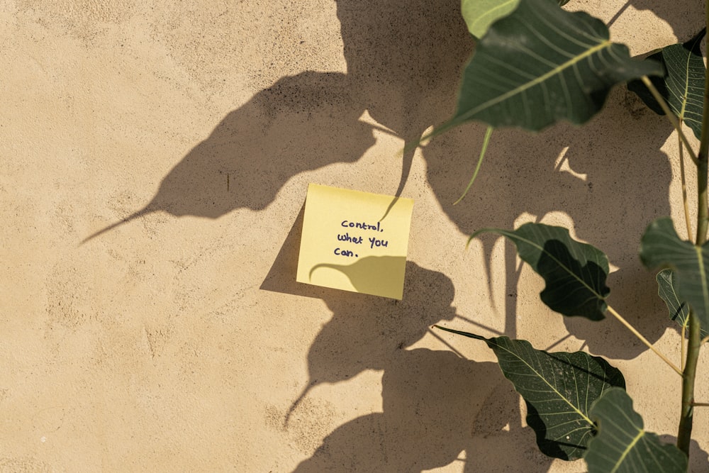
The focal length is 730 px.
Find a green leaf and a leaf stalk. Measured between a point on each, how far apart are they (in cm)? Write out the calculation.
Green leaf: at (554, 391), depth ≈ 49.5 cm
Leaf stalk: at (671, 117), depth ≈ 41.9 cm
Offset in the image plane ≈ 18.0 cm
Depth offset = 49.5 − 41.9 = 7.6 cm
Straight-line distance = √(offset in the image plane² + depth offset²) = √(18.0² + 7.6²) = 19.5 cm
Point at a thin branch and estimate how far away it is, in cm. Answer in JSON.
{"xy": [683, 188], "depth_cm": 49.0}
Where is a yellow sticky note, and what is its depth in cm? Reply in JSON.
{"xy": [355, 240], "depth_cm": 54.2}
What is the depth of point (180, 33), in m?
0.54
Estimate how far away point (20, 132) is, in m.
0.53
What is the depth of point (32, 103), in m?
0.53
